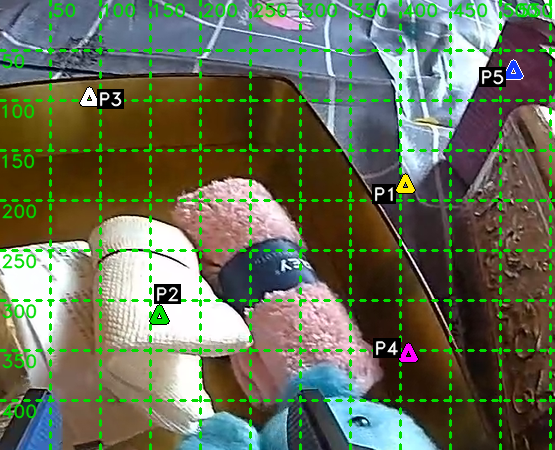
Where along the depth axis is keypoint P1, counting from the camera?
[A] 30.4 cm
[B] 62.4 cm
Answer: A
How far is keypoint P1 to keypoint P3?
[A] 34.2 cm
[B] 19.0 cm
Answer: B
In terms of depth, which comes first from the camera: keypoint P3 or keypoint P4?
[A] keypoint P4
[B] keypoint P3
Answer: A
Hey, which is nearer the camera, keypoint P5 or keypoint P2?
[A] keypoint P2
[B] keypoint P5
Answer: A
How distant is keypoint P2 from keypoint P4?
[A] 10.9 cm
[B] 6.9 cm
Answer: A
